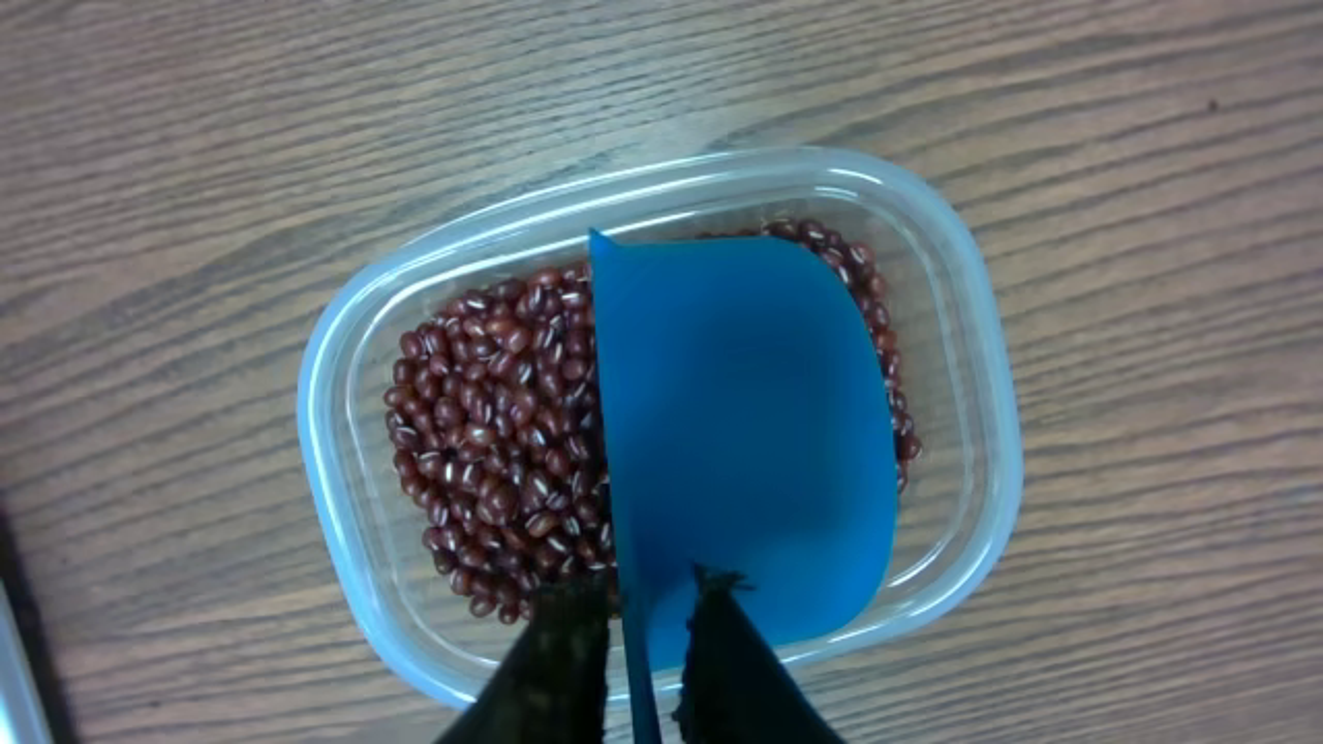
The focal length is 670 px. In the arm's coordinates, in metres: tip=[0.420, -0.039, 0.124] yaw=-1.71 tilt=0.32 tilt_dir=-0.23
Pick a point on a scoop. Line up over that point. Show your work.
Scoop: at (751, 451)
Where the gripper would land: (646, 430)
Gap right in the image ≈ 0.018 m
Gap up in the image ≈ 0.018 m, after correcting for the viewing angle (in raw pixels, the point is below the landing spot)
Image right, in the arm's axes = (cos(yaw), sin(yaw)) = (cos(-1.71), sin(-1.71)) = (-0.139, -0.990)
Image up, in the arm's axes = (-sin(yaw), cos(yaw)) = (0.990, -0.139)
Move = gap right × image right + gap up × image up = 0.018 × (-0.139, -0.990) + 0.018 × (0.990, -0.139) = (0.015, -0.020) m
Target = tip + move = (0.420, -0.039) + (0.015, -0.020) = (0.435, -0.059) m
Distance to move = √(0.015² + (-0.020)²) = 0.025 m
Lined up already (within 0.02 m)? 0.025 ≥ 0.02, so no
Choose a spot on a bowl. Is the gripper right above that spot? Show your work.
Bowl: at (677, 199)
Where the gripper would land: (646, 430)
Gap right in the image ≈ 0.006 m
Gap up in the image ≈ 0.065 m
Image right, in the arm's axes = (cos(yaw), sin(yaw)) = (cos(-1.71), sin(-1.71)) = (-0.139, -0.990)
Image up, in the arm's axes = (-sin(yaw), cos(yaw)) = (0.990, -0.139)
Move = gap right × image right + gap up × image up = 0.006 × (-0.139, -0.990) + 0.065 × (0.990, -0.139) = (0.064, -0.015) m
Target = tip + move = (0.420, -0.039) + (0.064, -0.015) = (0.484, -0.054) m
Distance to move = √(0.064² + (-0.015)²) = 0.066 m
Lined up (within 0.02 m)? 0.066 ≥ 0.02, so no
